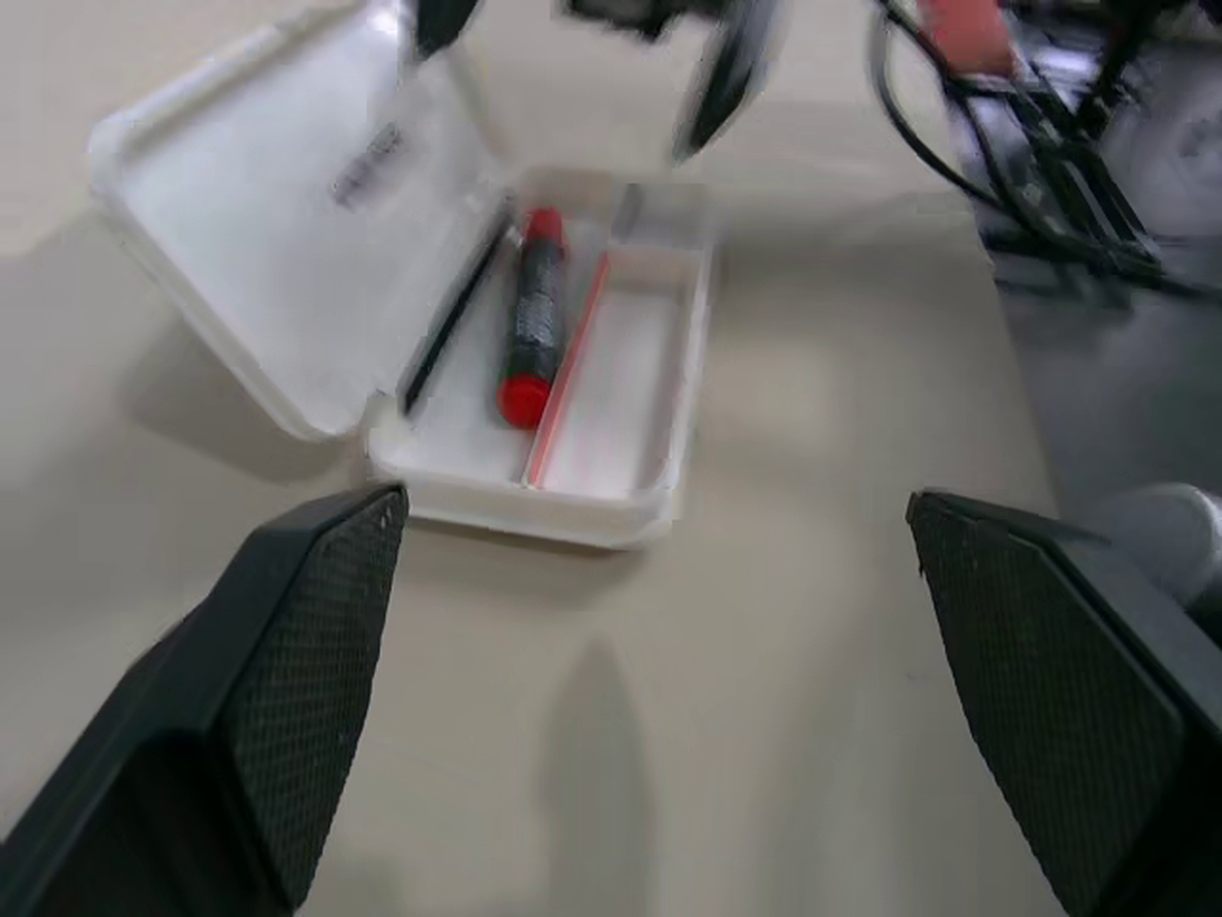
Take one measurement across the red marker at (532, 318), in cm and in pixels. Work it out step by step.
Physical size ≈ 1.9 cm
Edge pixels: (511, 315), (565, 323)
Size in pixels = √((565 - 511)² + (323 - 315)²) = 55 px
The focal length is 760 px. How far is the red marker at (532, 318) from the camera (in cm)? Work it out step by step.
Distance from the camera = focal length · physical size / size in pixels = 760 · 1.9 / 55 = 26.3 cm
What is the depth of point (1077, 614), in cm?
6.7
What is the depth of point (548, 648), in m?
0.180
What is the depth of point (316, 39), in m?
0.220
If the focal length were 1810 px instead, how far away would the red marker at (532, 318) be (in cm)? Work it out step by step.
Distance from the camera = focal length · physical size / size in pixels = 1810 · 1.9 / 55 = 62.5 cm
